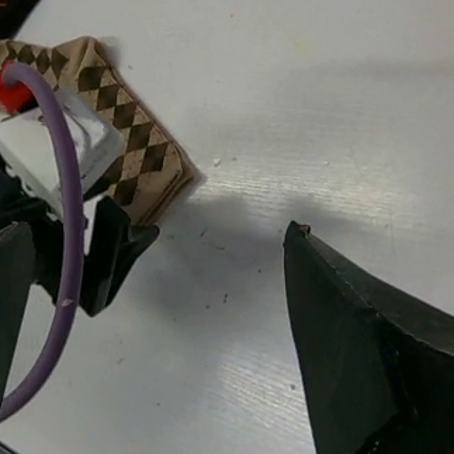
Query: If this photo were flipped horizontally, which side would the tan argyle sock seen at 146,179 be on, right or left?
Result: Right
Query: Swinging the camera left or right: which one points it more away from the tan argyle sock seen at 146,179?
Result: Right
